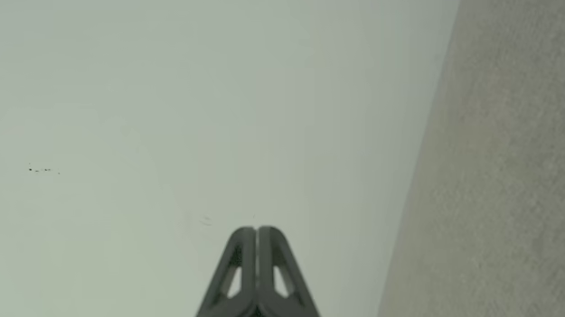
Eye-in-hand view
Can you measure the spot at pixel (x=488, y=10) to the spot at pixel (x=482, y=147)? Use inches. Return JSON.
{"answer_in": 3}
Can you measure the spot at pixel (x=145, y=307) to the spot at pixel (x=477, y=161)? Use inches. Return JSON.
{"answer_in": 24}
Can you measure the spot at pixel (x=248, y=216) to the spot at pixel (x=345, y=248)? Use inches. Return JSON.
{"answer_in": 7}
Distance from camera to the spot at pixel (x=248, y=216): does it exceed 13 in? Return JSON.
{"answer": true}
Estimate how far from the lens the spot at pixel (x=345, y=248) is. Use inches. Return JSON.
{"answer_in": 28}
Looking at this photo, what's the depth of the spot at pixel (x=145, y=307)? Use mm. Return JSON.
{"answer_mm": 704}
